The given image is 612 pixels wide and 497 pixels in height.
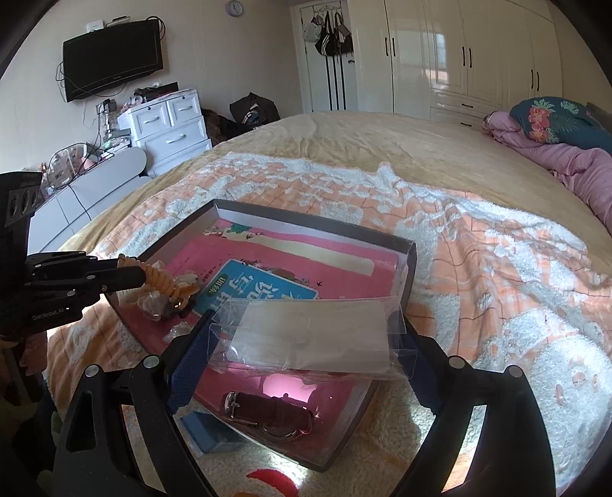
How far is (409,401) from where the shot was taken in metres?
0.14

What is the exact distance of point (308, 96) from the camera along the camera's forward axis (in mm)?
2895

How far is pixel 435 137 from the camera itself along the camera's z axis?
2.580 ft

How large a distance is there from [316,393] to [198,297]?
0.17 meters

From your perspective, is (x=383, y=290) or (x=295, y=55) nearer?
(x=383, y=290)

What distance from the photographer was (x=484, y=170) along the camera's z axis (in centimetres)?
50.4

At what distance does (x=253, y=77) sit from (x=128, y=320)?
8.952 ft

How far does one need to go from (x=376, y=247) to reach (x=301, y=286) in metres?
0.10

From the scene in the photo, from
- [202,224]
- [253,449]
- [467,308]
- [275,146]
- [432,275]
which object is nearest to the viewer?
[253,449]

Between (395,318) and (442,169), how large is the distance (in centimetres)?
55.7

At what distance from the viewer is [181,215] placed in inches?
15.92

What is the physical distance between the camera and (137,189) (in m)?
0.62

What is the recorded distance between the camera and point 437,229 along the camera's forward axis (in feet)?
0.94

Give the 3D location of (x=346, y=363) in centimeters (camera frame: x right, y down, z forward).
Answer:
(1.7, 4.5, 8.5)

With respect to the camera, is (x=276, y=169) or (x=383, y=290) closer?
(x=383, y=290)

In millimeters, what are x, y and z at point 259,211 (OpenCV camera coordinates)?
(-63, -55, 322)

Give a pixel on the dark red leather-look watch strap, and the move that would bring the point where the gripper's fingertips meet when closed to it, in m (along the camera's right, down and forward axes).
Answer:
[275, 413], offset (-0.015, 0.045, -0.032)

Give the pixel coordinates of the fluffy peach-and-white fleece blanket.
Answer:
(478,237)

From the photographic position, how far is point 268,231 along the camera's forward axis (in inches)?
12.95
